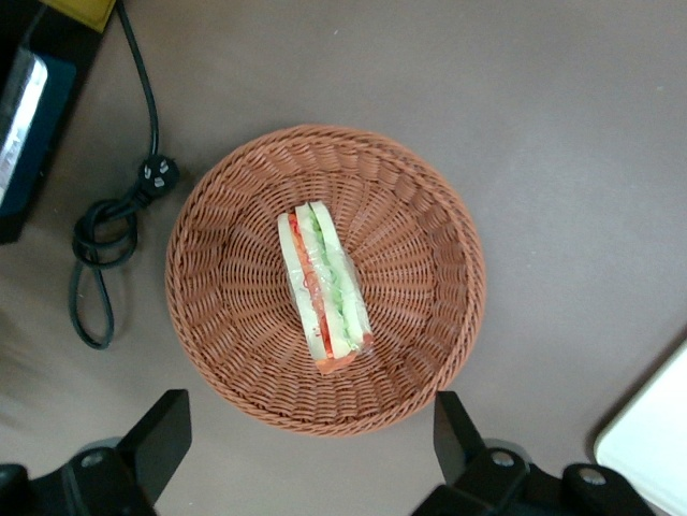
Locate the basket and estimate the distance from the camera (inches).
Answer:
(242, 290), 16.8 inches
